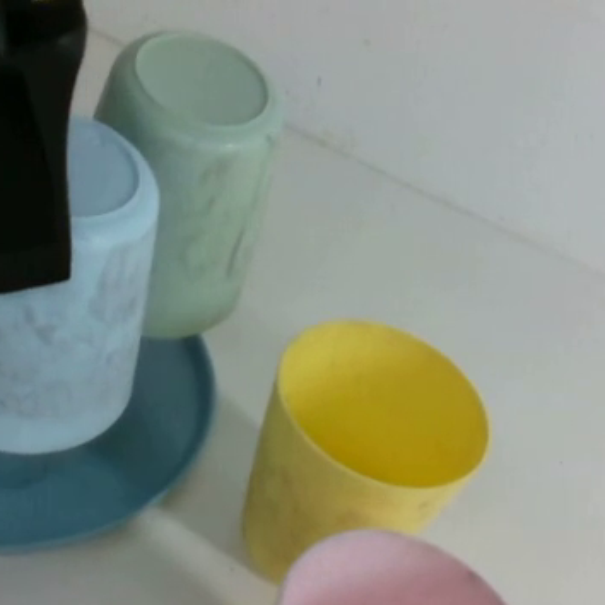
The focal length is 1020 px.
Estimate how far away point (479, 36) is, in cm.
52.3
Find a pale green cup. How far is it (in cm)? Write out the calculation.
Pixel: (200, 187)
Edge pixels: (169, 30), (233, 310)
Size in pixels = sqrt((233 - 169)**2 + (310 - 30)**2) = 287 px
Physical size ~ 9.8 cm
Distance from the camera = focal length * physical size / size in pixels = 1020 * 9.8 / 287 = 34.8 cm
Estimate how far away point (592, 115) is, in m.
0.526
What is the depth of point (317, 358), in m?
0.358
